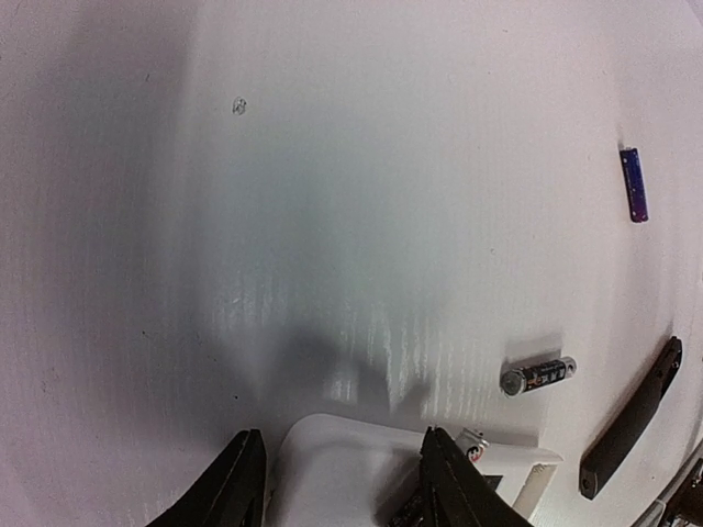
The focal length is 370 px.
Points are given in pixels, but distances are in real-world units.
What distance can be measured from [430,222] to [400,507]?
8.7 centimetres

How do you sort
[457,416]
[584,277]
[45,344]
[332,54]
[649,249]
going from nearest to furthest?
[45,344] → [332,54] → [457,416] → [584,277] → [649,249]

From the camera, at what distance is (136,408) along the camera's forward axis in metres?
0.084

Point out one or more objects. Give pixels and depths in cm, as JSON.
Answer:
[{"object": "remote", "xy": [632, 422], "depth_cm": 17.9}]

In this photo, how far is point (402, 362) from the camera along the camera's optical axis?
11.3cm

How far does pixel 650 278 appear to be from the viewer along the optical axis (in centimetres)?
19.0

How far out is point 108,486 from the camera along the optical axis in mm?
80

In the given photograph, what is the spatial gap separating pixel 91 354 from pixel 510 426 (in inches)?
6.12

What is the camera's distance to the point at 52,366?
0.074 meters

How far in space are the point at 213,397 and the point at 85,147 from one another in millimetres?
73

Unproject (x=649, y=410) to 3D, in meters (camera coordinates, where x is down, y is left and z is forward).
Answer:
(0.109, -0.220, 0.188)

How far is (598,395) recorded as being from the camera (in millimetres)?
169

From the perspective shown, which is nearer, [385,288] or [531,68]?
[385,288]

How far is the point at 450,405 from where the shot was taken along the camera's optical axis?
0.123m

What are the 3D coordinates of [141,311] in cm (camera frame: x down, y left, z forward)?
(1.4, 5.0, 8.4)

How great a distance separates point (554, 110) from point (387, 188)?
0.097m

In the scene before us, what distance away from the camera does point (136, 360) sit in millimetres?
83

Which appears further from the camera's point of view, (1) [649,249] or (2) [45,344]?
(1) [649,249]
